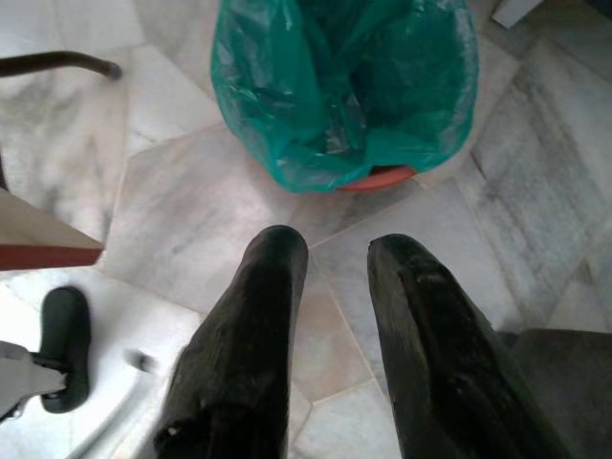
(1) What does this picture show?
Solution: A view down past two dark gripper fingers at a pale stone-tiled floor, with furniture parts around the edges and a reddish container lined with a green plastic bag.
(2) Camera-to-bin seen at (343, 86) range in mm? Roughly is fine. Leave out the unit.
Solution: 600
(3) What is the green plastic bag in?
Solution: A reddish bin
(4) Am I right that the spot at (428, 288) is closer to the camera than the spot at (31, 349), or not? (yes/no)
Solution: yes
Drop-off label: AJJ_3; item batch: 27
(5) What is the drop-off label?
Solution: AJJ_3
(6) What's the distance to the spot at (43, 119) from the camera position in mm? Roughly is fine. Leave out the unit.
Solution: 625
